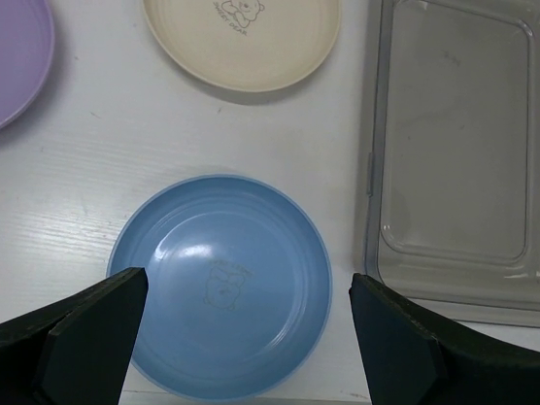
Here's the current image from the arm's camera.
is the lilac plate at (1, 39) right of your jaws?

no

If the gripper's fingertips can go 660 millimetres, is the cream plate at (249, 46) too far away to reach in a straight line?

no

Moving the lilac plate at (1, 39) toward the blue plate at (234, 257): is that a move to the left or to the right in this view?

right

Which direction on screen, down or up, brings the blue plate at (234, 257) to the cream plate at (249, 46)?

up

